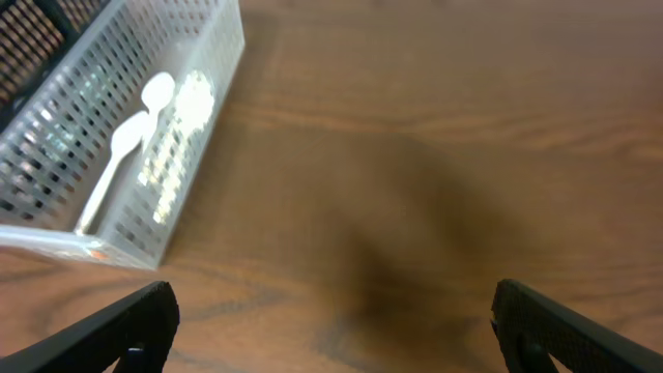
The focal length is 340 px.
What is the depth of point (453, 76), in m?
0.41
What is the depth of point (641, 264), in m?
0.29
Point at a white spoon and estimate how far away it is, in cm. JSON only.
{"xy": [125, 140], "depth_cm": 36.2}
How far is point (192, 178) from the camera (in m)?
0.34
